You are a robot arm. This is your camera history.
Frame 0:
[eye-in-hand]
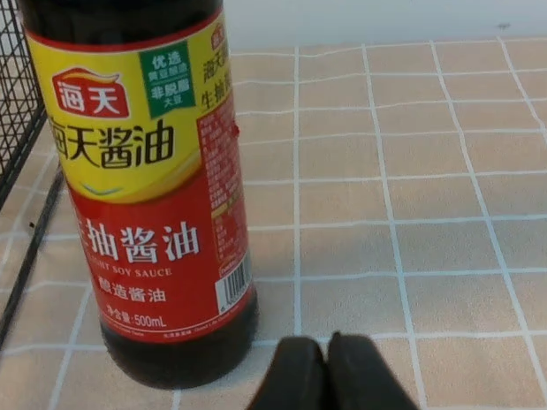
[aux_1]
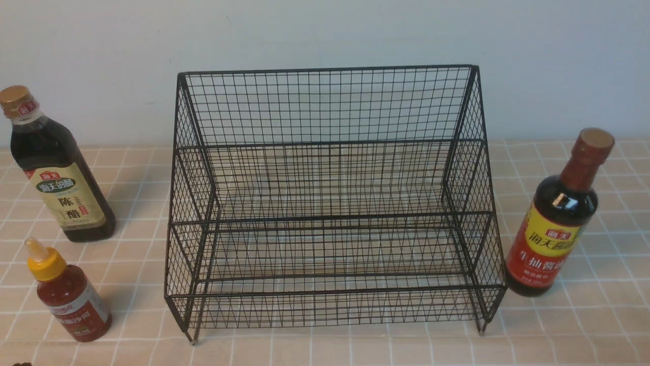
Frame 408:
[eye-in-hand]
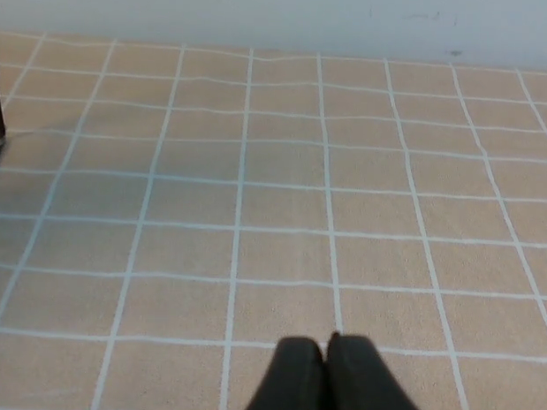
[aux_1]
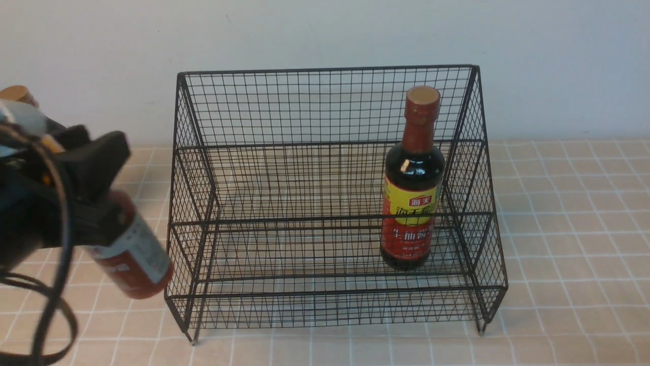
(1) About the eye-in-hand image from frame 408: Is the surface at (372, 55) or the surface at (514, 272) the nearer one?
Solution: the surface at (514, 272)
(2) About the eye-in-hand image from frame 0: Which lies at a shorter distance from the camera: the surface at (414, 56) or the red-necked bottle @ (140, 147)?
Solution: the red-necked bottle @ (140, 147)
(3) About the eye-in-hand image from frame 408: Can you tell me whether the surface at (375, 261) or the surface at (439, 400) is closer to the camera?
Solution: the surface at (439, 400)
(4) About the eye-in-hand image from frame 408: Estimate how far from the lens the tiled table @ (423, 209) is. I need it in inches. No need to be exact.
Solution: 19 inches
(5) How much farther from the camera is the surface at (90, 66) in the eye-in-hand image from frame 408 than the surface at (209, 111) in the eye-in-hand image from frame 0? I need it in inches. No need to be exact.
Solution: 13 inches
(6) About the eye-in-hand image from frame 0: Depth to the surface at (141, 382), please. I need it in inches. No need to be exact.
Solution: 14 inches
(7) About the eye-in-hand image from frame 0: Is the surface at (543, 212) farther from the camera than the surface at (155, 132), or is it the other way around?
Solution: the surface at (543, 212)
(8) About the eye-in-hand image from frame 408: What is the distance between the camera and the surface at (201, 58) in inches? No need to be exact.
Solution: 24 inches
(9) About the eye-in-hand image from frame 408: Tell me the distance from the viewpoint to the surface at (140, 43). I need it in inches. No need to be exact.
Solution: 25 inches
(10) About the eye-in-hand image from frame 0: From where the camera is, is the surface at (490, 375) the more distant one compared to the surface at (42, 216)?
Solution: no
